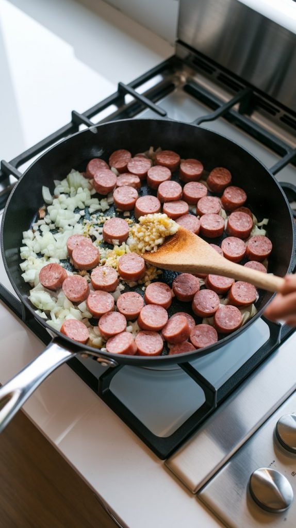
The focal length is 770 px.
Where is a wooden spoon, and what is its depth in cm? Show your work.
Position in the image: (206, 261)
Endpoints: (144, 253), (282, 283)
Apparent size = √((282 − 144)² + (283 − 253)²) = 141 px
Actual size ≈ 15.0 cm
Depth = focal length × actual size / apparent size = 770 × 15.0 / 141 = 81.9 cm
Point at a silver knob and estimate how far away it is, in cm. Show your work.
Position in the image: (270, 490)
Endpoints: (253, 471), (286, 508)
Apparent size = √((286 − 253)² + (508 − 471)²) = 50 px
Actual size ≈ 4.5 cm
Depth = focal length × actual size / apparent size = 770 × 4.5 / 50 = 69.3 cm
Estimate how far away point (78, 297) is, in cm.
85.1
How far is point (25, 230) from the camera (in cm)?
91.4
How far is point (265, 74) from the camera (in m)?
0.979
